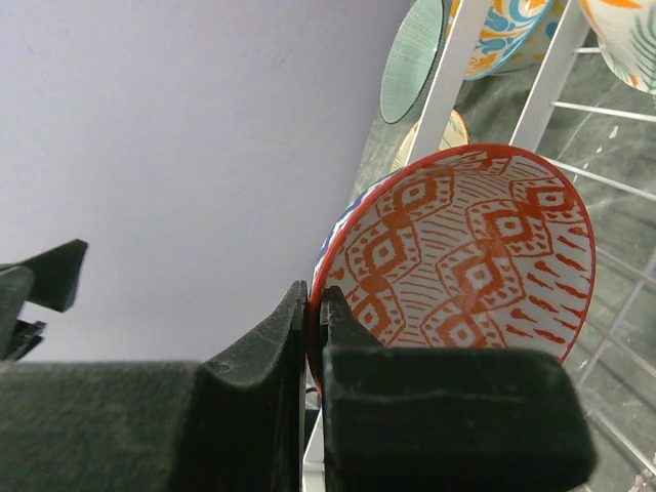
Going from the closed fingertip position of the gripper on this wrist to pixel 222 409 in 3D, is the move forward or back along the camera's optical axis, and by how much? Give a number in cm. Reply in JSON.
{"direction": "back", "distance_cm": 11.6}

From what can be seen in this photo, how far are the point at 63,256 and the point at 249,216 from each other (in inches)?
11.85

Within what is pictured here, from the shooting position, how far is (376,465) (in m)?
0.029

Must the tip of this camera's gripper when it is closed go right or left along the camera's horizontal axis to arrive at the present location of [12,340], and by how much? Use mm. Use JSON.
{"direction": "left", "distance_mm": 260}

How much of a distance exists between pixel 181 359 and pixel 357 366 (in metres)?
0.776

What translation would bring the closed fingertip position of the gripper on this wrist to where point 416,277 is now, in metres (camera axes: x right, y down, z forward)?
(0.039, -0.002, 0.028)

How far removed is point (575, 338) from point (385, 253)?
92 mm

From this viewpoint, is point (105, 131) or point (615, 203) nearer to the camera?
point (615, 203)

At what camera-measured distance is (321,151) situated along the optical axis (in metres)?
0.625

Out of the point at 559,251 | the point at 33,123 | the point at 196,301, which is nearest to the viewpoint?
the point at 559,251

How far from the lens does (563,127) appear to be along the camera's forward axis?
25.0 centimetres

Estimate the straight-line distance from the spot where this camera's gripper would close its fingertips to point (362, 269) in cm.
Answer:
2.3

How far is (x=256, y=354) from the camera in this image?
0.270 feet

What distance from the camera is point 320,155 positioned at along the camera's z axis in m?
0.626

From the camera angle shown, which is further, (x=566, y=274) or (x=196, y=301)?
(x=196, y=301)

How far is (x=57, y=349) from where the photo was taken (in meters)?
0.672

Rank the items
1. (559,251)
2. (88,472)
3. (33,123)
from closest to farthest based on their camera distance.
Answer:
1. (88,472)
2. (559,251)
3. (33,123)

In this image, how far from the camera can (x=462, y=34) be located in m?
0.181

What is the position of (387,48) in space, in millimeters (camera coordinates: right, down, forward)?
(76, -281, 581)

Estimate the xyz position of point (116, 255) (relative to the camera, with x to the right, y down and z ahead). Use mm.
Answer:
(-344, 20, 627)

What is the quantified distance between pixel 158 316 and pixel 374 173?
0.438 m

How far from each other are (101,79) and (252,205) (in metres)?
0.262

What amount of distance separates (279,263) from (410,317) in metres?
0.527

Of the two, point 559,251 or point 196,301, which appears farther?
point 196,301

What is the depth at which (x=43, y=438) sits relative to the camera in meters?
0.030

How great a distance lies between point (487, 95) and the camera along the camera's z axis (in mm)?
332

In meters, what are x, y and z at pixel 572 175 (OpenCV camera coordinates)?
(0.141, -0.040, 0.238)
